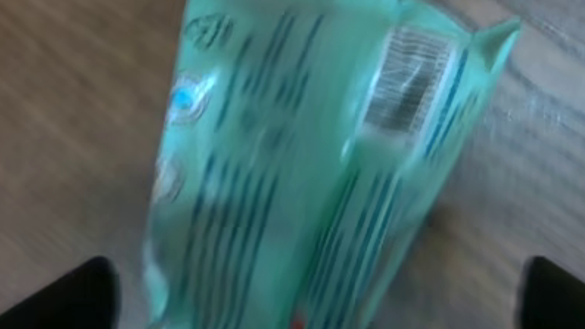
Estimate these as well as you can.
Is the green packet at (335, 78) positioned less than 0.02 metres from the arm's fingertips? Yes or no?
No

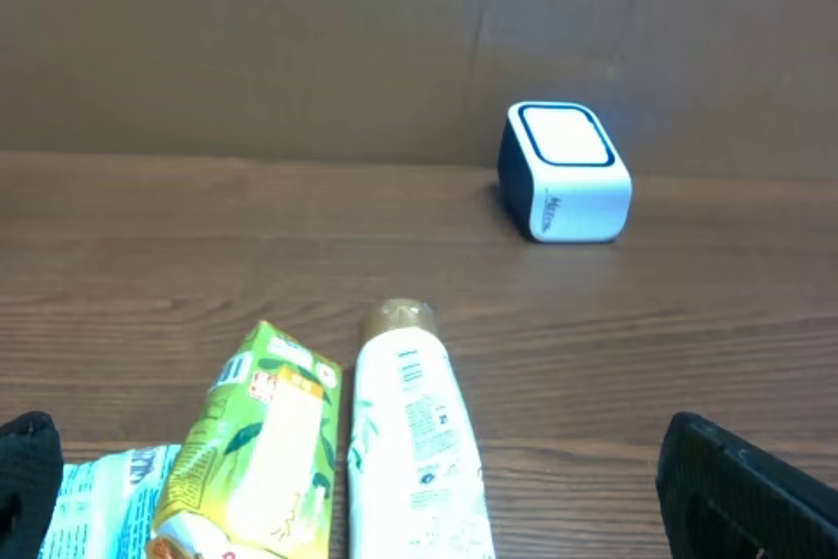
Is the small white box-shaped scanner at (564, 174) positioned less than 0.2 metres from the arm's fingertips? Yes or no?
No

